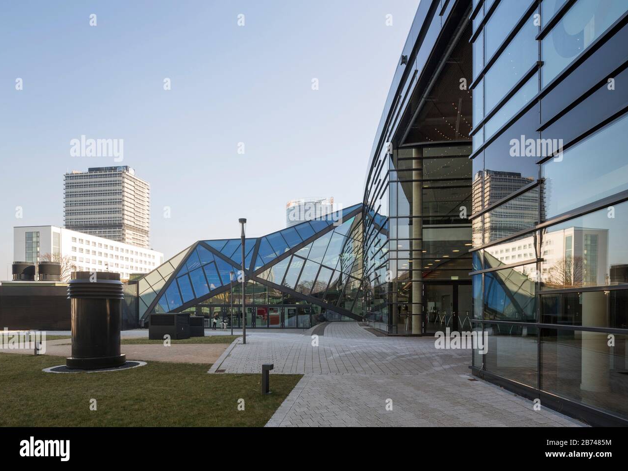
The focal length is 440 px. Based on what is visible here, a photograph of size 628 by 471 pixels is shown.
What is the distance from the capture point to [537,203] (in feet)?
28.4

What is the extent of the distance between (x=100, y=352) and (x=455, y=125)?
53.9 ft

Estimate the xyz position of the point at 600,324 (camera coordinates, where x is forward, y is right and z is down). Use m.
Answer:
(6.65, 4.30, 1.34)

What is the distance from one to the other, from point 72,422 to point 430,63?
13.2 meters

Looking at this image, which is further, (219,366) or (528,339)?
(219,366)

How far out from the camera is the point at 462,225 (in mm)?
22470

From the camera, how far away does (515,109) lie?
31.1 ft

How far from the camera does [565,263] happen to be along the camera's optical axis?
301 inches

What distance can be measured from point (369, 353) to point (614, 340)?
8598 mm

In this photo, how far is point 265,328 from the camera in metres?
31.8

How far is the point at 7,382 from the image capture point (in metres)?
10.1

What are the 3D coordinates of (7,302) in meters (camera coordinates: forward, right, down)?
(30.79, -21.20, 4.61)

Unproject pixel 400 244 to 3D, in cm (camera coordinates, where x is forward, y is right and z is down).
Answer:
(2250, 441, 48)

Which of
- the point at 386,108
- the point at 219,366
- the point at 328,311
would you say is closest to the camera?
the point at 219,366

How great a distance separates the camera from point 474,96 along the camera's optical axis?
11.7 meters

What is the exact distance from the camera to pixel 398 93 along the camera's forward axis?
18502 millimetres

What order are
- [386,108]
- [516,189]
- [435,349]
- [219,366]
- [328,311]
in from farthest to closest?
[328,311], [386,108], [435,349], [219,366], [516,189]

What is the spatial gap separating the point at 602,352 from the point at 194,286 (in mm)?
30179

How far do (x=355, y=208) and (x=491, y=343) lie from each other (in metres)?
26.3

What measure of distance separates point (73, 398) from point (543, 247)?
30.6 feet

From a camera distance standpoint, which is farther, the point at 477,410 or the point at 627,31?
the point at 477,410

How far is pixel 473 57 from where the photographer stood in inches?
460

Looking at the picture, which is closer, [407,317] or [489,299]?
[489,299]
